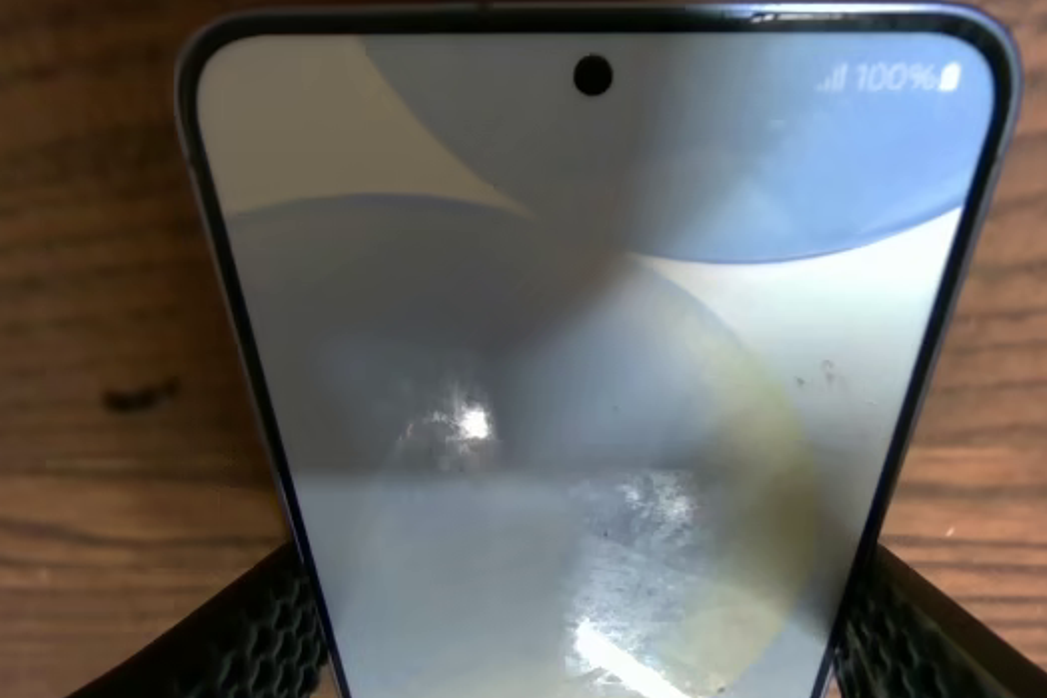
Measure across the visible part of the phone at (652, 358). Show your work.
Physical size ≈ 7.5 cm
Endpoints: (244, 358), (934, 358)
Apparent size = 934 - 244 = 690 px
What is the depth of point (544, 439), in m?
0.076
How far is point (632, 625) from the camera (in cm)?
9.3
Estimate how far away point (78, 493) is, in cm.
9.0
